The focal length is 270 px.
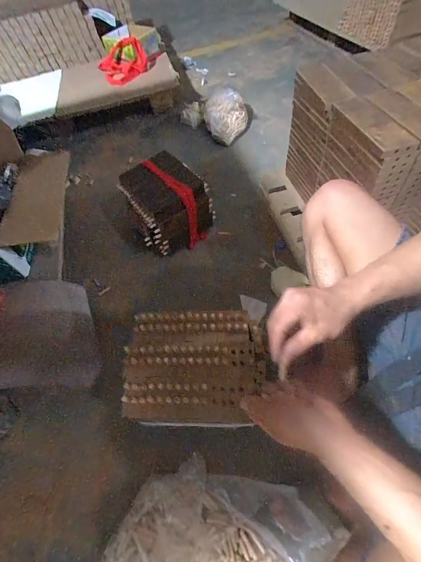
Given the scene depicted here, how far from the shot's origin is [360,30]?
1.25 meters

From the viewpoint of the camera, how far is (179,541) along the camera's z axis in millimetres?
494

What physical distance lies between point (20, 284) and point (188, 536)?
641 mm

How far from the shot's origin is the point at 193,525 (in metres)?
0.51

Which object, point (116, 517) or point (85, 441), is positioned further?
point (85, 441)

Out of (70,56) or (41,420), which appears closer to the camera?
(41,420)

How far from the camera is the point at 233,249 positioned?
887mm

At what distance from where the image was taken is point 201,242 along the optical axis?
88.2 centimetres

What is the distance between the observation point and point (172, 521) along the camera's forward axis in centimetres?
50.5

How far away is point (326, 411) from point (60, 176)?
2.983 feet

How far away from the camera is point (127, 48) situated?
130.0cm

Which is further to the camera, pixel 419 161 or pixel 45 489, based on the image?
pixel 45 489

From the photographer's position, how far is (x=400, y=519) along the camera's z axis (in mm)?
245

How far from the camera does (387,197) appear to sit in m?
0.54

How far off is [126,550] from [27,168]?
0.89m

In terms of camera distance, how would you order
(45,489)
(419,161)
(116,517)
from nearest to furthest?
(419,161)
(116,517)
(45,489)

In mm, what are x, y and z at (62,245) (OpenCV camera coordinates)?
(-415, -101, 760)

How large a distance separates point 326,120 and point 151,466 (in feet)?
2.69

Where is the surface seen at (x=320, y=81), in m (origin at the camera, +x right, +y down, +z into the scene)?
(0.234, -0.423, 0.575)

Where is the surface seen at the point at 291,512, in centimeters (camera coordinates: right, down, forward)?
(13.0, 37.0, 43.3)

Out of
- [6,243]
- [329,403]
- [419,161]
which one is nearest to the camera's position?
[329,403]

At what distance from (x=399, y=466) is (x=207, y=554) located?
421mm

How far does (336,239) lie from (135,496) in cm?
63.1
